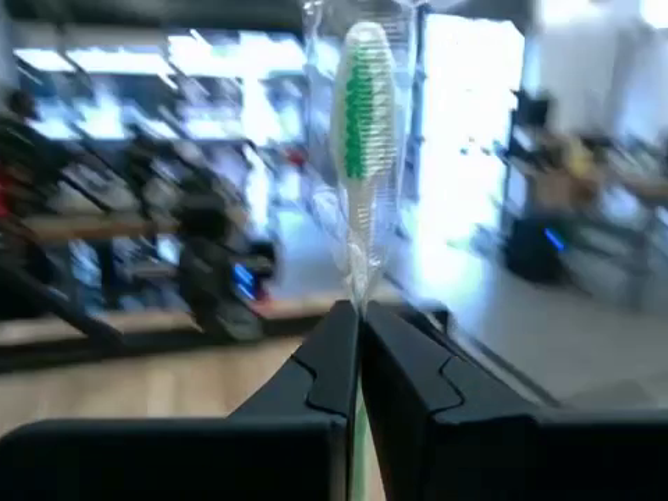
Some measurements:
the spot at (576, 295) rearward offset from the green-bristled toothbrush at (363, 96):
120 inches.
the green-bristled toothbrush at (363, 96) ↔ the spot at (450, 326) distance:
30 inches.
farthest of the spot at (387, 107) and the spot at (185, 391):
The spot at (185, 391).
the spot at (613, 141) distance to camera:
150 inches.
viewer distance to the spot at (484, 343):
97 inches.
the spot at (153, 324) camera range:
30 inches.
